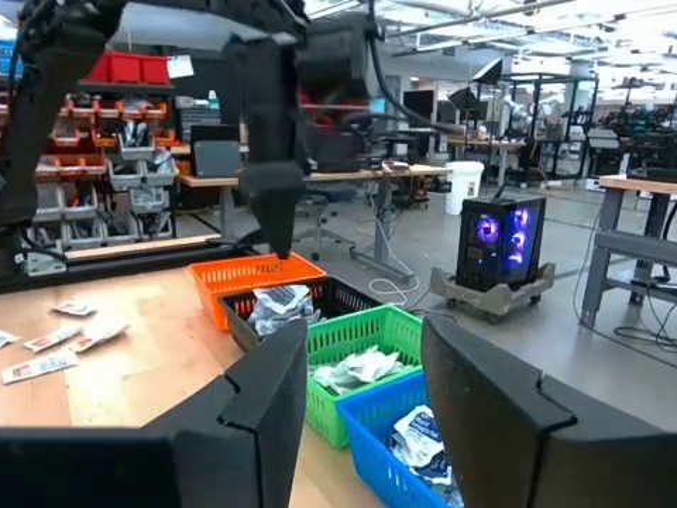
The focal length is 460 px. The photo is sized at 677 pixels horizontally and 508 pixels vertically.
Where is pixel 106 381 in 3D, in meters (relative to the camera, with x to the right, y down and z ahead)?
(-0.223, 0.122, 0.426)

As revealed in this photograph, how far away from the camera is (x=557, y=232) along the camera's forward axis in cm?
391.0

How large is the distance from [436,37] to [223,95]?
2.32 metres

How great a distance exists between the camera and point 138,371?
445 millimetres

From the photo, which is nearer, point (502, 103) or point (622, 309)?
point (622, 309)

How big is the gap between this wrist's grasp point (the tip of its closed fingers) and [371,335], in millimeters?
373

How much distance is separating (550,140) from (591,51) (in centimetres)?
100.3

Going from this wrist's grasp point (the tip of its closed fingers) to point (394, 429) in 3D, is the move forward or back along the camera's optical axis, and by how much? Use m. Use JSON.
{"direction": "forward", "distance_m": 0.221}

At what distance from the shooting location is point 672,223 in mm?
2816

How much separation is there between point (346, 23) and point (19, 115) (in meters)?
0.42

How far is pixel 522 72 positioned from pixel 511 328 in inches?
146.74

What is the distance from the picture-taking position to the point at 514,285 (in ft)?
8.00

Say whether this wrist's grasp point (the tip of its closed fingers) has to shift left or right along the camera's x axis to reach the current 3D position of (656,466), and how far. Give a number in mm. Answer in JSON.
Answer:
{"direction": "right", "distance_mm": 23}

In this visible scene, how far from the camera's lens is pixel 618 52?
15.551 feet

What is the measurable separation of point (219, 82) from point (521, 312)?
10.647 feet

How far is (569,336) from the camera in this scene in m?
2.22

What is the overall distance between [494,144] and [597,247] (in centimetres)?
284.4

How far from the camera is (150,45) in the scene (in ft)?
13.62

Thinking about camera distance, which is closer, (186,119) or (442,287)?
(442,287)

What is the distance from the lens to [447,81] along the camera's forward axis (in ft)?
16.53

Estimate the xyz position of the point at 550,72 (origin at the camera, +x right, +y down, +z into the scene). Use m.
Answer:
(2.246, -1.923, 4.925)

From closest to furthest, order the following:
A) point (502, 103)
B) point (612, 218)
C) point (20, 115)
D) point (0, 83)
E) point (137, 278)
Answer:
point (20, 115)
point (137, 278)
point (0, 83)
point (612, 218)
point (502, 103)

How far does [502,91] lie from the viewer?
189.21 inches

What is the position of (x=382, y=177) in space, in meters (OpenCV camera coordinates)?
(0.247, -0.433, 2.599)

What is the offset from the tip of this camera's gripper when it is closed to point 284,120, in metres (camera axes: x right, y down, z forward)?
(-0.059, -0.148, 0.332)

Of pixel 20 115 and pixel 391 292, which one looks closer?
pixel 20 115

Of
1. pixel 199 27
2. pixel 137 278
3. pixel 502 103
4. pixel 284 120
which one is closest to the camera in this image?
pixel 284 120
